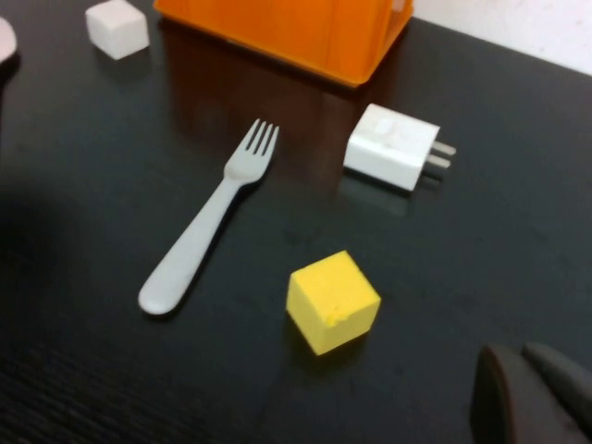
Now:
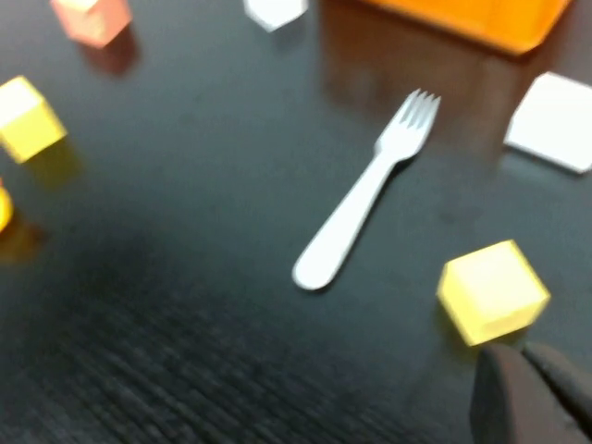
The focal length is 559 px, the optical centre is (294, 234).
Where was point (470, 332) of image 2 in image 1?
[314, 341]
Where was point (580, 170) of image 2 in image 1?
[408, 189]
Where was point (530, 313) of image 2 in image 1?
[367, 317]
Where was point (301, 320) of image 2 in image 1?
[145, 348]
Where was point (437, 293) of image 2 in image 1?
[287, 308]
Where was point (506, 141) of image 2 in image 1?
[344, 165]
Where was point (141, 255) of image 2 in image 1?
out of view
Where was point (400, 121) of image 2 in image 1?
[246, 149]
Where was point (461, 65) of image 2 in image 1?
[301, 99]
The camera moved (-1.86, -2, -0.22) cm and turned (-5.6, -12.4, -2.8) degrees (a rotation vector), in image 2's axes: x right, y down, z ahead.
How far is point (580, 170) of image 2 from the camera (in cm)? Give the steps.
In image 1: (408, 189)
Lens distortion: small
Without the rotation = (408, 189) rotated by (5.6, 12.4, 2.8) degrees = (548, 137)
Disparity in y = 137 − 170 = -33 px
Pixels from centre = 137 − 234 = -97 px
Depth = (focal length × move down − pixels from centre × move ahead) / disparity = (559 × (-2) − (-97) × (-0.22)) / (-33) = (-1118 − 21.34) / (-33) = -1139.34 / (-33) = 34.5 cm
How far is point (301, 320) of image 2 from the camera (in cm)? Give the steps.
In image 1: (145, 348)
Lens distortion: small
Without the rotation = (145, 348) rotated by (5.6, 12.4, 2.8) degrees = (267, 285)
Disparity in y = 285 − 320 = -35 px
Pixels from centre = 285 − 234 = 51 px
Depth = (focal length × move down − pixels from centre × move ahead) / disparity = (559 × (-2) − 51 × (-0.22)) / (-35) = (-1118 − (-11.22)) / (-35) = -1106.78 / (-35) = 31.6 cm
